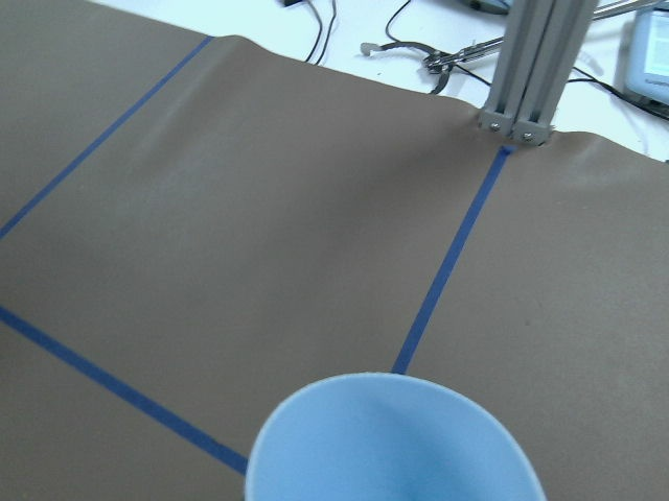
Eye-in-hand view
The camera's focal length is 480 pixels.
Prompt: Which is closer to the camera if you compare the point at (664,230) and the point at (175,477)?
Response: Looks like the point at (175,477).

Prompt: What's the range from the camera to the point at (37,379)? Round it.
Response: It's roughly 0.38 m from the lens.

Prompt: What's the depth of the point at (356,259) in this frame? Round it.
Response: 0.42 m or so.

Prompt: How far apart are the point at (37,379) and the point at (175,477) in real space, point to point? Round it.
Response: Around 0.15 m, point to point.

Prompt: Guess how far the point at (211,257) is from the lens. Round it.
Response: I'd say 0.43 m.

Prompt: Measure the point at (356,259) to the point at (92,376), straight line. Round it.
Response: ~0.23 m

Prompt: Estimate the distance from the camera to the point at (92,376). Round it.
Response: The depth is 0.38 m.

Prompt: Measure how far the point at (195,313) and the point at (664,230) are from each other. Round it.
Response: approx 0.40 m

